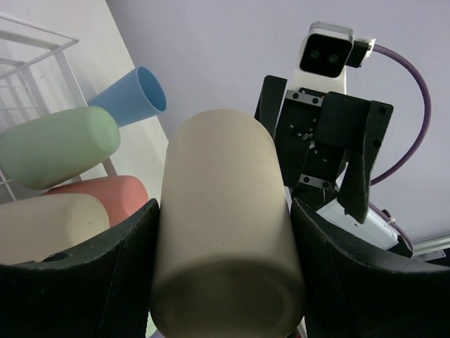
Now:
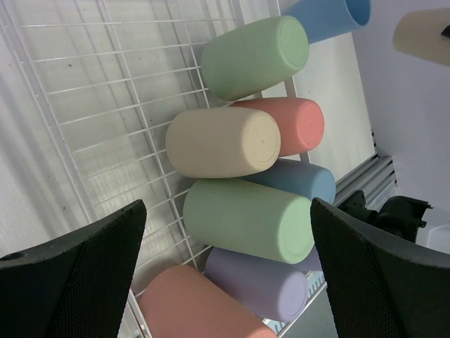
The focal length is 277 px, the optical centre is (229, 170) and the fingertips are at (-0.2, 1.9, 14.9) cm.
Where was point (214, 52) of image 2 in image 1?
[14, 142]
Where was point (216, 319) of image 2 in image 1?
out of view
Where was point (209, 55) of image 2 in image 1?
[10, 146]
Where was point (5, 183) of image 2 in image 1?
out of view
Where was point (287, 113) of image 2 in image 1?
[110, 192]
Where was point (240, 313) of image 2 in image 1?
out of view
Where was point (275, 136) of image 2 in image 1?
[102, 215]
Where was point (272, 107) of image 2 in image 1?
[94, 188]
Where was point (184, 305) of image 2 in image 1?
out of view
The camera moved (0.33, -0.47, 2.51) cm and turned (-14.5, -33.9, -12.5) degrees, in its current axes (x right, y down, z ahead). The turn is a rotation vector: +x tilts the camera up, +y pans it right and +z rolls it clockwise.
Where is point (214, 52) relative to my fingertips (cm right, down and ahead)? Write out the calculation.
In image 1: (14, 142)
Lens distortion: small
With the camera's turn undone = (14, 142) rotated by (14.5, 33.9, 12.5) degrees = (219, 57)
Shift in x = 219 - 214 = 5 px, too small to triangulate
Depth by eye ≈ 30.7 cm
Right of the camera = (x - centre x) * depth / focal length = (214 - 229) * 30.7 / 277 = -1.7 cm
Down from the camera = (y - centre y) * depth / focal length = (52 - 170) * 30.7 / 277 = -13.1 cm
Offset = (right, down, depth) - fingertips = (-1.7, -13.1, 30.7) - (-0.2, 1.9, 14.9) = (-1.5, -15.0, 15.8) cm
If I closed now, would that point be between the fingertips? no
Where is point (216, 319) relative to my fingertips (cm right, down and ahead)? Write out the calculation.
In image 1: out of view, so can't triangulate
Depth by eye ≈ 23.0 cm
Right of the camera = (x - centre x) * depth / focal length = (216 - 229) * 23.0 / 277 = -1.1 cm
Down from the camera = (y - centre y) * depth / focal length = (319 - 170) * 23.0 / 277 = 12.4 cm
Offset = (right, down, depth) - fingertips = (-1.1, 12.4, 23.0) - (-0.2, 1.9, 14.9) = (-0.9, 10.5, 8.1) cm
If I closed now, would that point be between the fingertips? no
